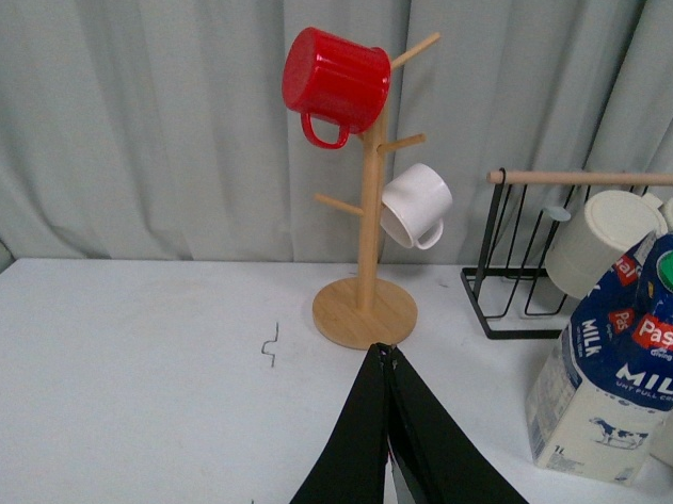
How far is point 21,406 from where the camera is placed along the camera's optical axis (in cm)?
40.0

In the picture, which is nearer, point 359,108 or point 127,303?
point 359,108

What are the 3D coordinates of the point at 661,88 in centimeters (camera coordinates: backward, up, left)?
(-45.6, 17.6, -35.0)

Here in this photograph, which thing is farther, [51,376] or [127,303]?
[127,303]

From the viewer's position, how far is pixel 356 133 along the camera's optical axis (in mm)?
381

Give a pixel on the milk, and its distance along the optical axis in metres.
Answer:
(609, 363), 0.274 metres

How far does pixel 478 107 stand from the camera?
1.534ft

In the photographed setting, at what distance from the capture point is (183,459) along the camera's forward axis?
356 millimetres

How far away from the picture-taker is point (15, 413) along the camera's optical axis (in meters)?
0.393

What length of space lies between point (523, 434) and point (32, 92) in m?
0.610

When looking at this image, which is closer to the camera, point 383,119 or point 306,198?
point 383,119

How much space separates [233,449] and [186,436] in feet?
0.150

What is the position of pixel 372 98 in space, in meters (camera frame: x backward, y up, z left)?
(-0.347, 0.125, -0.030)

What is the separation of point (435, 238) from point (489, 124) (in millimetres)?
143

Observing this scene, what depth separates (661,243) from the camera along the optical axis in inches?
10.61

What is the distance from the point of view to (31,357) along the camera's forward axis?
1.494 ft

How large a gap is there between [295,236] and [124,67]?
27.3 centimetres

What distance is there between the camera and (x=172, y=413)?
0.396m
